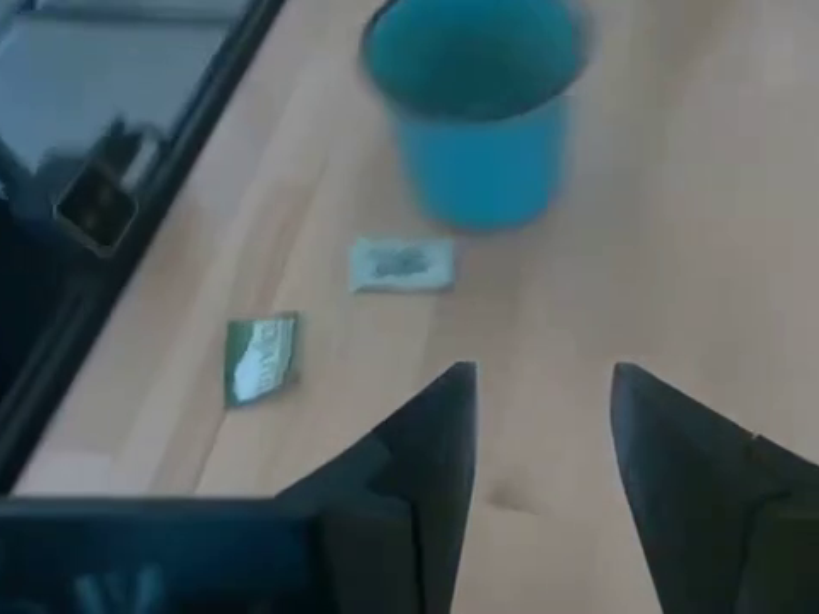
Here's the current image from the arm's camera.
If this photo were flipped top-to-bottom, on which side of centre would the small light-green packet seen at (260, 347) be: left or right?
left
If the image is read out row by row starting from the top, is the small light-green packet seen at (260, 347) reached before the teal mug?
no
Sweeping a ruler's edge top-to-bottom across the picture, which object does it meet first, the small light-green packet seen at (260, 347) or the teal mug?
the teal mug
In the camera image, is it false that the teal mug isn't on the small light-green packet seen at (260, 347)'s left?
no
